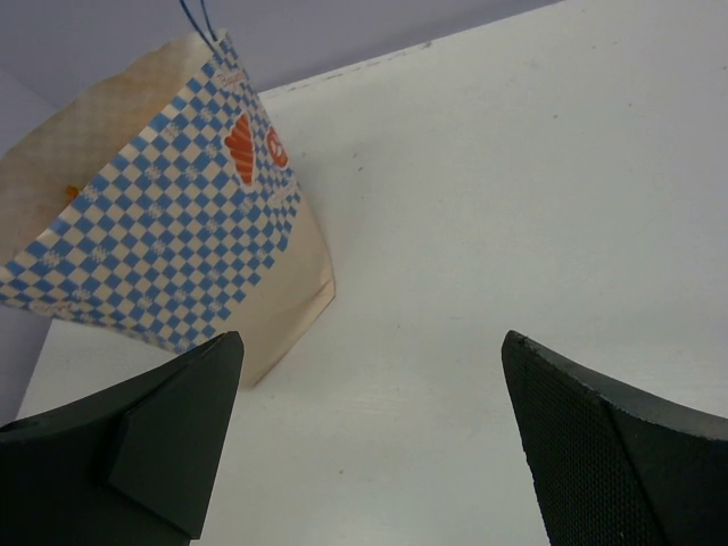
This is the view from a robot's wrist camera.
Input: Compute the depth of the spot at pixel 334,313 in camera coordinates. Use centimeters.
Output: 52.6 centimeters
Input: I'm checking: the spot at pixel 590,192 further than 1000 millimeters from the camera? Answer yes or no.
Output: no
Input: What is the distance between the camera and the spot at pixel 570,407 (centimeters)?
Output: 9.8 centimeters
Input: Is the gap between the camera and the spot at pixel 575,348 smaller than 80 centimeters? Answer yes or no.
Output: yes
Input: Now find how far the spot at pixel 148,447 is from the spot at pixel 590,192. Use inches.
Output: 18.5 inches
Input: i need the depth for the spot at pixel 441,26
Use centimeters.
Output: 62.5 centimeters
